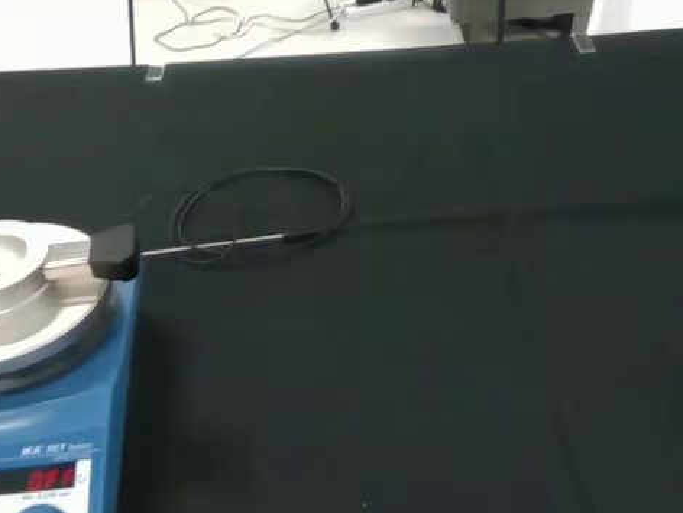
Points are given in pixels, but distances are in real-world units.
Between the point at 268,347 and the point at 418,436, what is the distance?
141mm

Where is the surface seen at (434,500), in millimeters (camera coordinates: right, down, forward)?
(60, 156, 562)

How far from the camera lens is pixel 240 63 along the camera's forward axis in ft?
3.356

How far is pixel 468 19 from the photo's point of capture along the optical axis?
228.1 centimetres

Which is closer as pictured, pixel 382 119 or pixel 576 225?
pixel 576 225

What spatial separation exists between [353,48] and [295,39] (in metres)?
0.176

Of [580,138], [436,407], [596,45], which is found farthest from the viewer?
[596,45]

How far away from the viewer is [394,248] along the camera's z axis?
2.485ft

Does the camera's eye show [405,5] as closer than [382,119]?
No

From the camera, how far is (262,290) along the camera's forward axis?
2.371 feet

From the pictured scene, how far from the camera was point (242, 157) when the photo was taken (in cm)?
87.4

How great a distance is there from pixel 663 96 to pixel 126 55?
185.5 cm

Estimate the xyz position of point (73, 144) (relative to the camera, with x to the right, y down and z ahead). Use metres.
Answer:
(-0.270, -0.113, 0.905)

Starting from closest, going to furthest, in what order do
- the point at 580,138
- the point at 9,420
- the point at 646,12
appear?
the point at 9,420 < the point at 580,138 < the point at 646,12

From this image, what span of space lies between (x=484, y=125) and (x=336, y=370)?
14.36 inches

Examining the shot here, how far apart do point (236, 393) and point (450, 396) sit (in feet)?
0.506

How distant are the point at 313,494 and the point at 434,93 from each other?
52.1 centimetres

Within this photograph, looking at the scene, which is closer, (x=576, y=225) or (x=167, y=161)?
(x=576, y=225)

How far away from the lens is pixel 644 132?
2.884 ft

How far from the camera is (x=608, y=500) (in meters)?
0.556

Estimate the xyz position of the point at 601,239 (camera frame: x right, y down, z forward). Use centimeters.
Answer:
(22.2, -1.4, 75.4)

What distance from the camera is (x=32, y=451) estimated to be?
54.5 cm

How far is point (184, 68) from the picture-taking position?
1.016 meters
